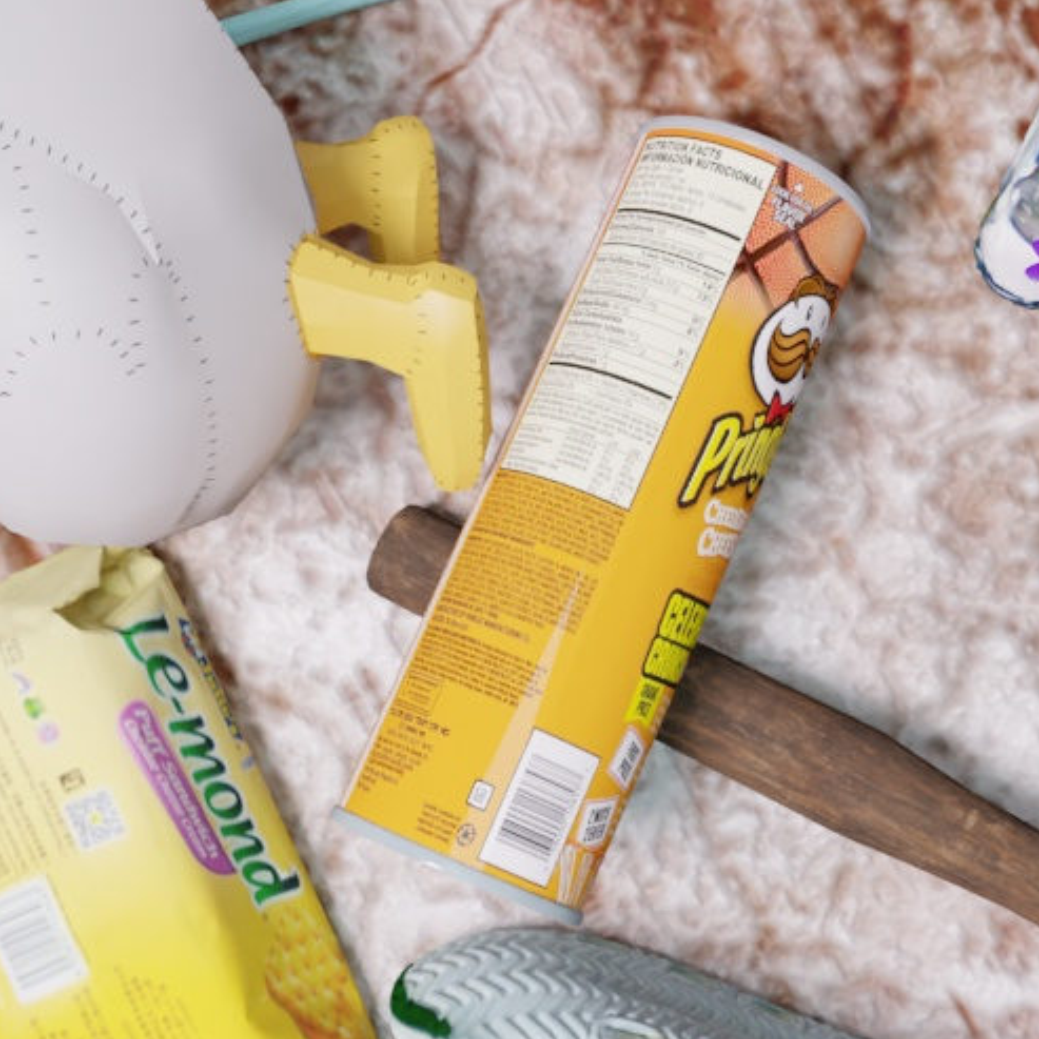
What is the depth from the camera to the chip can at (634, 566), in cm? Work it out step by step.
Opposite edges: (772, 138), (451, 873)
True span across the view ≈ 22.6 cm
Apparent span = sqrt((772 - 451)^2 + (873 - 138)^2) = 802 px
Focal length ≈ 1930 px
Distance from the camera = focal length * true span / apparent span = 1930 * 22.6 / 802 = 54.4 cm
